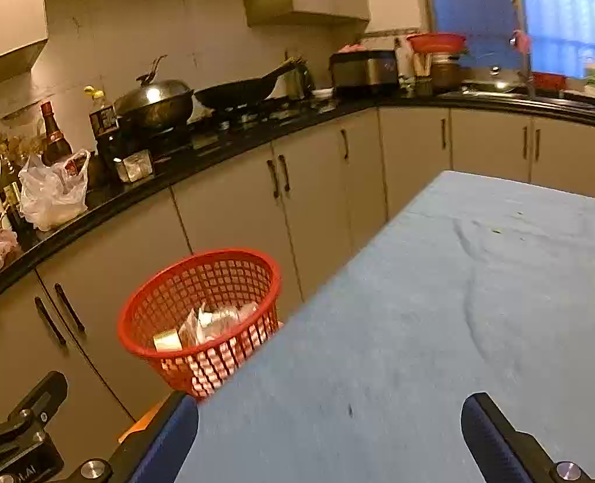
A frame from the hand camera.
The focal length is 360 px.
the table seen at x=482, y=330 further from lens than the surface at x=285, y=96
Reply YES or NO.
NO.

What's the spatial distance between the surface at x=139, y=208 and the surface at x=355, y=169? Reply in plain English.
Roughly 1.00m.

